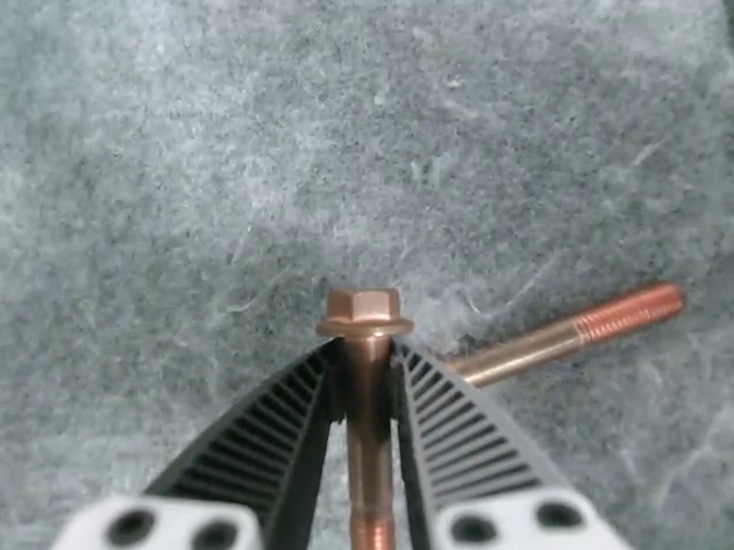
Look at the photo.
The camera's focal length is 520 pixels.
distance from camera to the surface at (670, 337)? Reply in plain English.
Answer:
The image puts the surface at (670, 337) at a depth of 142 millimeters.
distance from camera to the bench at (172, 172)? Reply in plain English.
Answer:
The image puts the bench at (172, 172) at a depth of 153 millimeters.
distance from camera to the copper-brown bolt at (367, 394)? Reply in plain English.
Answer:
The image puts the copper-brown bolt at (367, 394) at a depth of 122 millimeters.
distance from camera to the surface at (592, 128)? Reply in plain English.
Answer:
The image puts the surface at (592, 128) at a depth of 147 millimeters.
